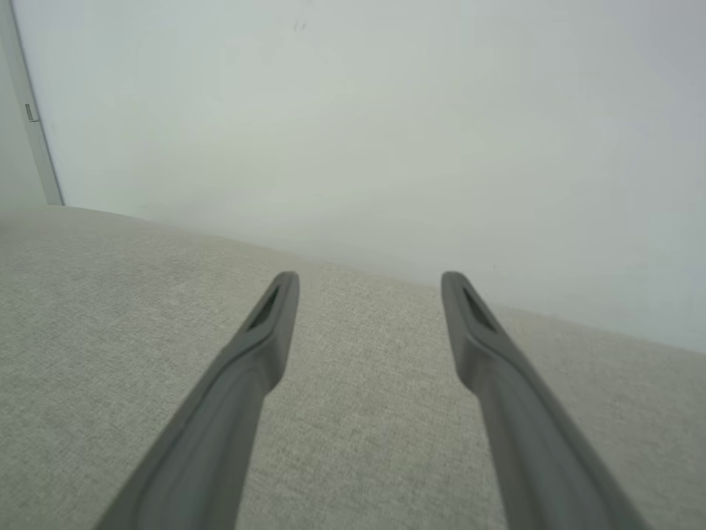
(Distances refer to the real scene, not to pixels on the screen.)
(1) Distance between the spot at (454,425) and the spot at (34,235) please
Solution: 18.7 inches.
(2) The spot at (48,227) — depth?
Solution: 16.7 inches.
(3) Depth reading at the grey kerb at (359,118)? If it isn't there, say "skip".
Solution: skip
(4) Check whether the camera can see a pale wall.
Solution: Yes.
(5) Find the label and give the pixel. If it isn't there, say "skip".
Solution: skip
